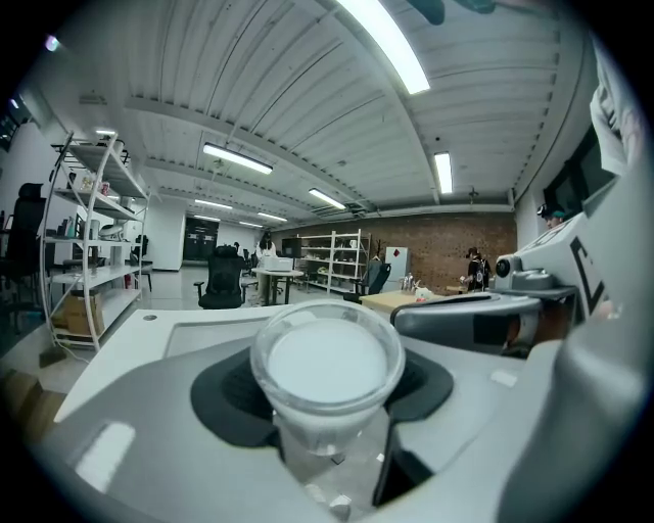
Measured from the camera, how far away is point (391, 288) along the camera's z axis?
101.90 inches

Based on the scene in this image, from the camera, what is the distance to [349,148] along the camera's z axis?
5.294ft

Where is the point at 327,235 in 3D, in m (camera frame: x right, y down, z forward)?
(0.016, -0.623, 3.895)

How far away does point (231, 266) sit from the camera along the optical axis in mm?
1437

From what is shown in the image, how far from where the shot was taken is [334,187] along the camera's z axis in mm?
2396

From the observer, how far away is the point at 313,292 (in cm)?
345.6

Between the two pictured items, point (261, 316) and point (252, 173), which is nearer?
point (261, 316)

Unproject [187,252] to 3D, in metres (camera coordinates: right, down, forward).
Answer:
(-4.042, -0.202, 3.573)

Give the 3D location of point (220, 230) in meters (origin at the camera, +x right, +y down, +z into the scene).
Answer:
(-3.135, -0.868, 3.968)

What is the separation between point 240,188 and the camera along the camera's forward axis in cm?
262.4

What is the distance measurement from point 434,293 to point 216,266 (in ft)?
10.980

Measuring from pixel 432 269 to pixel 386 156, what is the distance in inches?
82.98

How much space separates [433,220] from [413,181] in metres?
0.983

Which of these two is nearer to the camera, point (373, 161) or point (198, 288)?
point (198, 288)

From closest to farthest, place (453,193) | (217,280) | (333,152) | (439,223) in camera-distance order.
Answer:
(217,280)
(333,152)
(453,193)
(439,223)

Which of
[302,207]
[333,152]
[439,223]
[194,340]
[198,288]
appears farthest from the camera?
[302,207]

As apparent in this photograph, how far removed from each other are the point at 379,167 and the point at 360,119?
86.0 cm

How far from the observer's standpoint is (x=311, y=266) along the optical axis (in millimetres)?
4268

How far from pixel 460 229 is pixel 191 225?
254.50 inches

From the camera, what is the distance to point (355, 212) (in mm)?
3381

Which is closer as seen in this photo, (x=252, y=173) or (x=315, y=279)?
(x=252, y=173)

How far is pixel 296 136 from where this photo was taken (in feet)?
4.791

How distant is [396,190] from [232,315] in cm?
292.8
